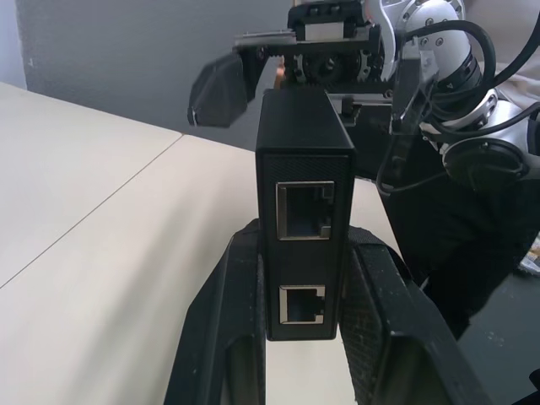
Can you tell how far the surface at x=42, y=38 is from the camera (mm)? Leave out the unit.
713
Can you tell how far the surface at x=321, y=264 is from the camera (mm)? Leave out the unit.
78
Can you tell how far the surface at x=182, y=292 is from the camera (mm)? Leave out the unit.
315
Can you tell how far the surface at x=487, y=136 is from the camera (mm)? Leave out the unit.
290
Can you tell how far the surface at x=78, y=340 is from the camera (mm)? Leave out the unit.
246
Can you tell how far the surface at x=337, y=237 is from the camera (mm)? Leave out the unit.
76
